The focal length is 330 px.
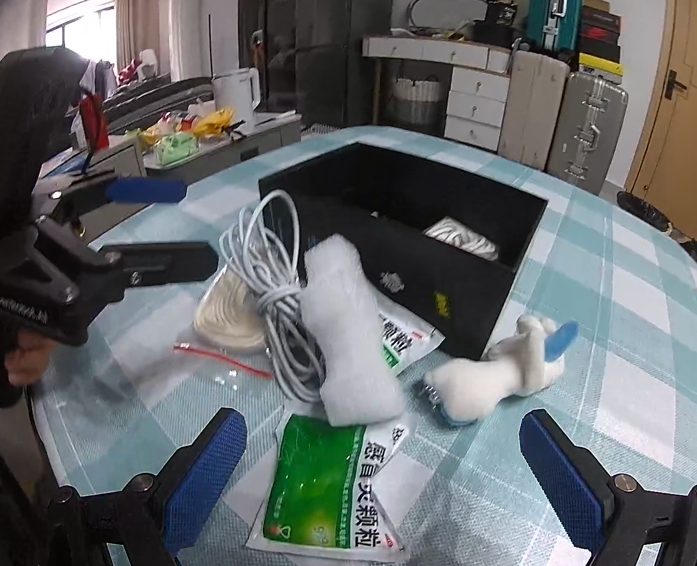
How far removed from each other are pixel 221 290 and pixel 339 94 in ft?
7.710

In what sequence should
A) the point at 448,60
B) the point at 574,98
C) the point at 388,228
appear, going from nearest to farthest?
the point at 388,228 < the point at 574,98 < the point at 448,60

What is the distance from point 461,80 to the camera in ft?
5.302

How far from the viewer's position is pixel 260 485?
135mm

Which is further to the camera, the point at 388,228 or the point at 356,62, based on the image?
the point at 356,62

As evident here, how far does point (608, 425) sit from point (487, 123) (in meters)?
1.941

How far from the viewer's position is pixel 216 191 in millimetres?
392

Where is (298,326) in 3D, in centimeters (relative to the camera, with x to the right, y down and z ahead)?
(-2.6, 2.2, 17.0)

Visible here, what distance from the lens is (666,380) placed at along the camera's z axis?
0.536 feet

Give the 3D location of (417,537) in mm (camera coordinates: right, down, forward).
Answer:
(28, 112, 113)

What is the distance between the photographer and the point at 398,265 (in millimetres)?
184

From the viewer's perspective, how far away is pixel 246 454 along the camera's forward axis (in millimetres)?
147

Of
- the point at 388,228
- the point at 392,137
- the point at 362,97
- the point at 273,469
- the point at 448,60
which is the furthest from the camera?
the point at 362,97

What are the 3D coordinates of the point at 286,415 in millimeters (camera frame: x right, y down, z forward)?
(-34, 68, 162)

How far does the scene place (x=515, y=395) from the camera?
0.170m

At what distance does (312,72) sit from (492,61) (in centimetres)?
130.8

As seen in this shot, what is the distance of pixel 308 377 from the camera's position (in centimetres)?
16.9

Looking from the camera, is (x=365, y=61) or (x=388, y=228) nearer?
(x=388, y=228)

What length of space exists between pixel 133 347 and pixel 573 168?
1965 mm

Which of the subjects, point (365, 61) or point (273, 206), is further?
point (365, 61)

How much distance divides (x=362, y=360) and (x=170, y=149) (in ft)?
3.086

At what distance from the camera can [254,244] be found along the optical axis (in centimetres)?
19.1

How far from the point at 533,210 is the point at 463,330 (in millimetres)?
120
